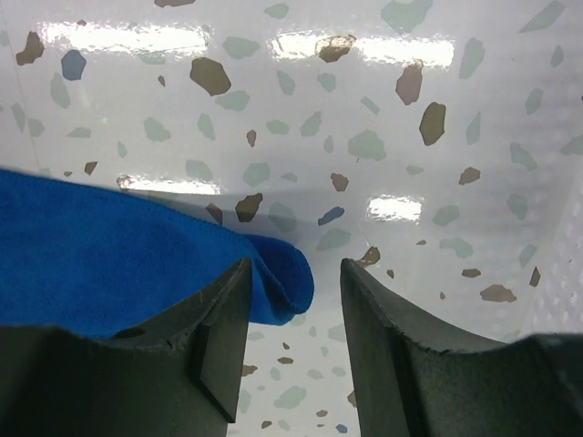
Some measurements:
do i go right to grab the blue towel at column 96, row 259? No.
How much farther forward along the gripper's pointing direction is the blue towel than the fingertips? About 3.4cm.
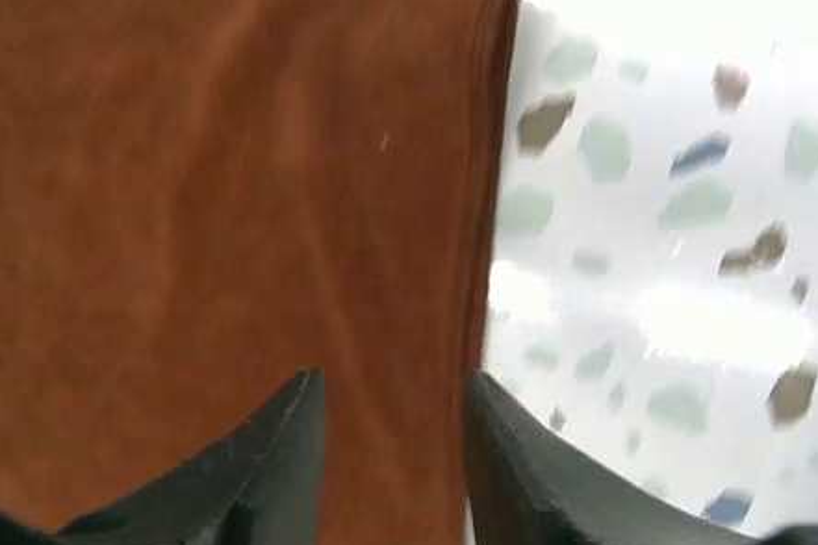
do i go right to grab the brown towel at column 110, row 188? No.
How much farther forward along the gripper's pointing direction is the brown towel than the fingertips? About 11.2cm.
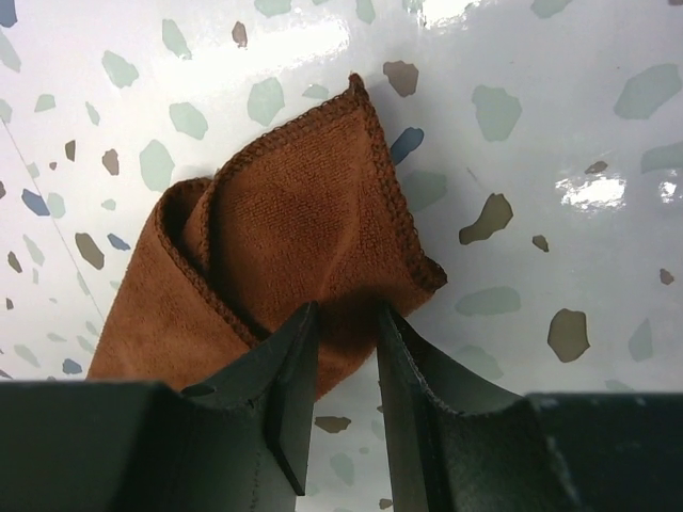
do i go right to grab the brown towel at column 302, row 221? No.
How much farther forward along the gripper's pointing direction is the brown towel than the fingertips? About 2.1cm.
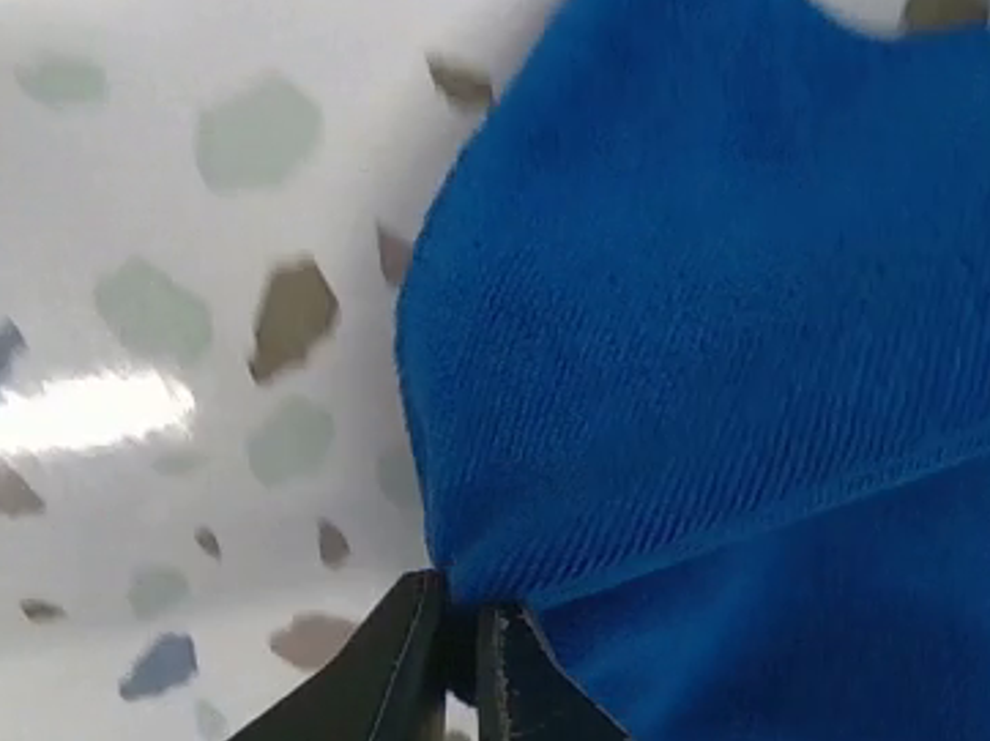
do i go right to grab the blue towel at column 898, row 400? Yes.
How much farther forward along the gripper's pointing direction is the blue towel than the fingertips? About 2.2cm.
